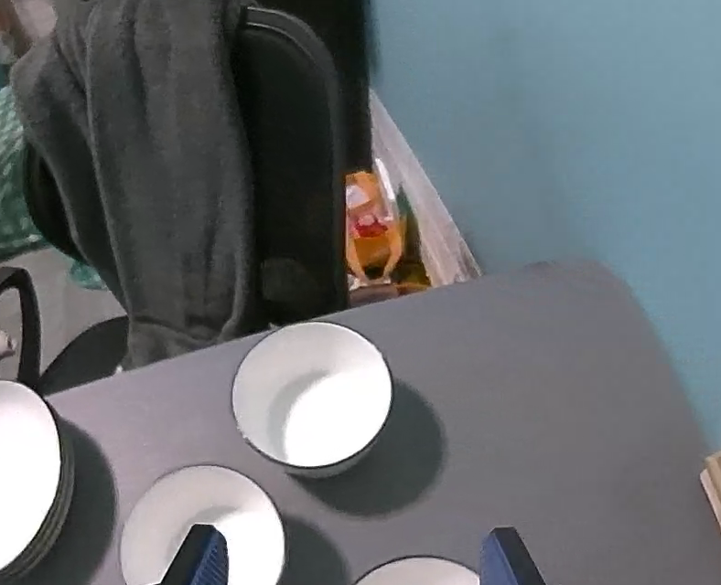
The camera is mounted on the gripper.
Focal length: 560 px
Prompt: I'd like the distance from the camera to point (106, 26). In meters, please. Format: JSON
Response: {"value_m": 0.453}

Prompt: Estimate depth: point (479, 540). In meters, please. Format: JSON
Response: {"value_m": 0.348}

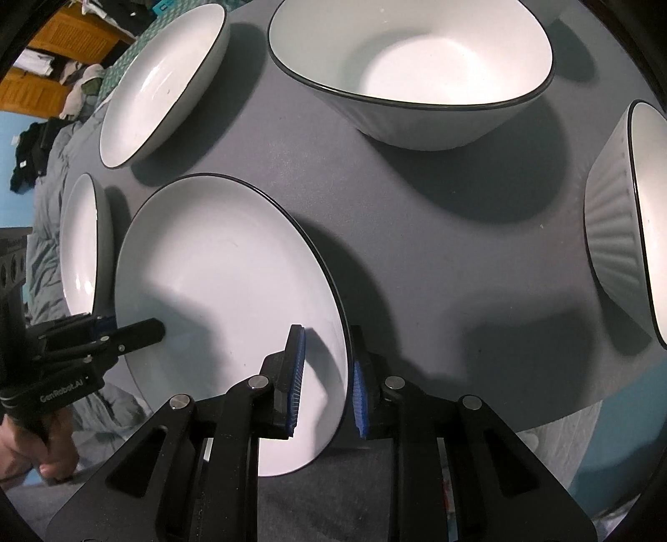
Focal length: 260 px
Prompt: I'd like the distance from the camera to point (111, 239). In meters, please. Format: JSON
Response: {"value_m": 0.207}

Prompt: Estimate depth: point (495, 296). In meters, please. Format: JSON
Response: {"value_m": 0.111}

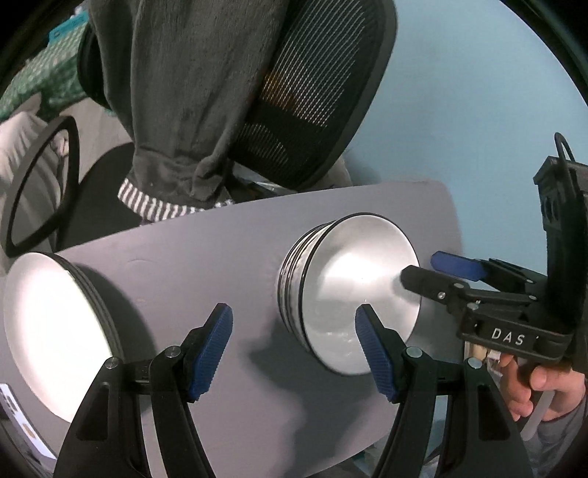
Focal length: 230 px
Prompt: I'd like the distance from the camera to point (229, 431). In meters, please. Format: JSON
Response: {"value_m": 0.178}

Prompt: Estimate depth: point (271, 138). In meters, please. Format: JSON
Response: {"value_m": 0.288}

